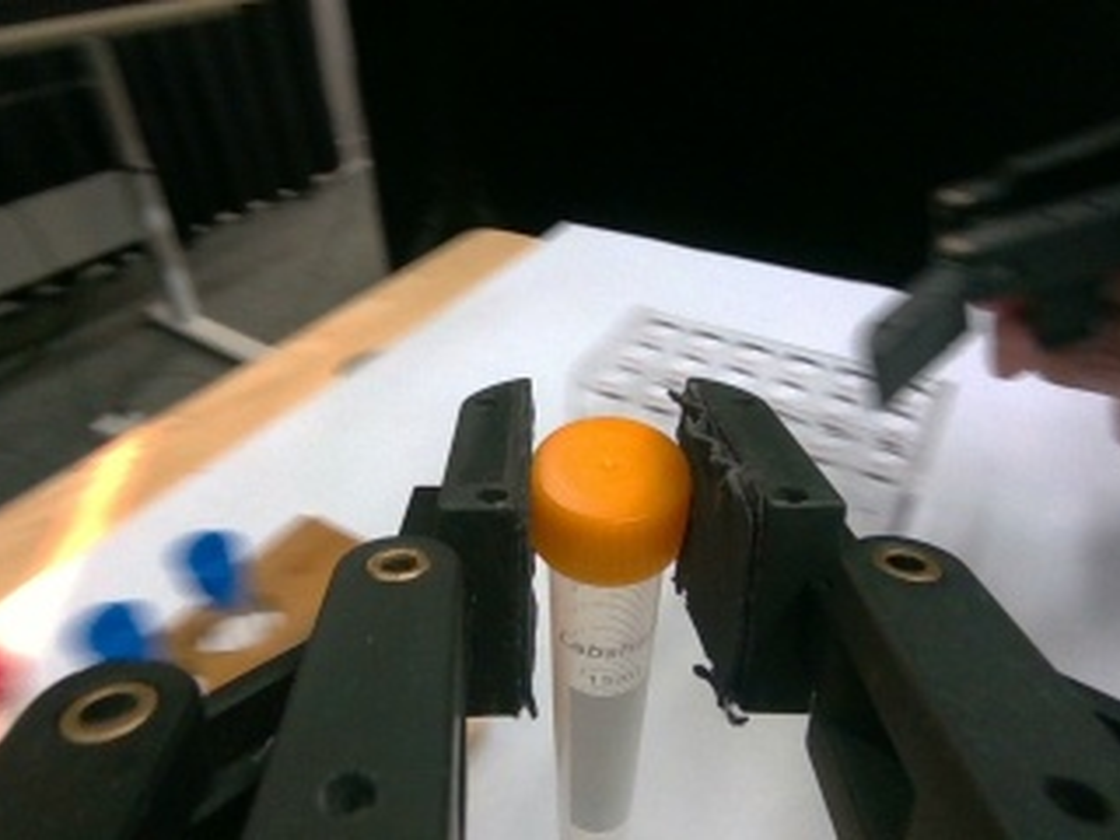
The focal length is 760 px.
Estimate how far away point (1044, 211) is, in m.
0.21
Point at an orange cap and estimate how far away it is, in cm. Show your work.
Pixel: (610, 477)
Edges: (610, 418), (610, 586)
Size in pixels = 586 − 418 = 168 px
Real size ≈ 2.2 cm
Depth = focal length × real size ÷ size in pixels = 760 × 2.2 ÷ 168 = 10.0 cm
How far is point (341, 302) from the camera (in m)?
1.92
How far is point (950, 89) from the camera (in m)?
0.85
